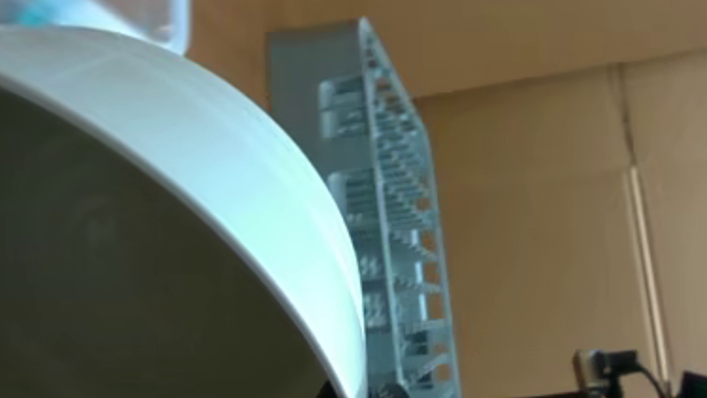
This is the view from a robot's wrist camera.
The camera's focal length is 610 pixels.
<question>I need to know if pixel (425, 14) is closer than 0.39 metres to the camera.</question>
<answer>Nope</answer>
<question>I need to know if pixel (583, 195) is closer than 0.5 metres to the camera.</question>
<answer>Nope</answer>
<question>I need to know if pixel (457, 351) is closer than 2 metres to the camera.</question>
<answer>Yep</answer>
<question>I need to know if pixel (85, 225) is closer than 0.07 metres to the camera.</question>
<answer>Nope</answer>
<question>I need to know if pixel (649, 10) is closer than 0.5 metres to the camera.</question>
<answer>Nope</answer>
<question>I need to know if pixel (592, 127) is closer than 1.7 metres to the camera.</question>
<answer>Yep</answer>
